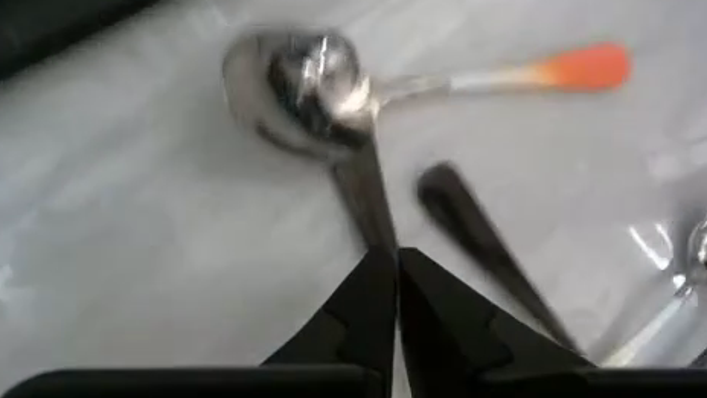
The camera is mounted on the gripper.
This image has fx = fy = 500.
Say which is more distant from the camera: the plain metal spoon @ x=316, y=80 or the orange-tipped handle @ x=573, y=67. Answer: orange-tipped handle
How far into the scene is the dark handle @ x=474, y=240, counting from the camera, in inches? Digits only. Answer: 6.2
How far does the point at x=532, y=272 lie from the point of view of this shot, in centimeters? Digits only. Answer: 16.6
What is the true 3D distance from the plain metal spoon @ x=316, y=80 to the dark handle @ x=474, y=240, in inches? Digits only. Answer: 2.8
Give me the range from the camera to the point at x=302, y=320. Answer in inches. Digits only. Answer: 5.1
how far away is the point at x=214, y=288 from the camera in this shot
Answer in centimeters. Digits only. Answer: 12.0
